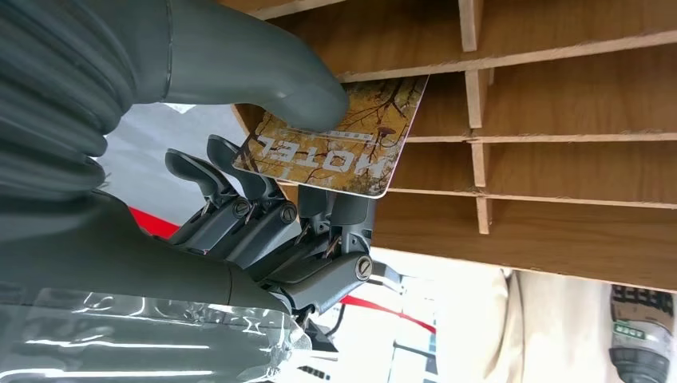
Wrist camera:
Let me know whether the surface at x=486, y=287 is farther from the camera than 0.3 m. yes
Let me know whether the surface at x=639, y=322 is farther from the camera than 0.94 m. no
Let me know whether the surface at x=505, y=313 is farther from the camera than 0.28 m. yes
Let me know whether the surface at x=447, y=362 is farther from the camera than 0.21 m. yes
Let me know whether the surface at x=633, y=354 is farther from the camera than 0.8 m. no
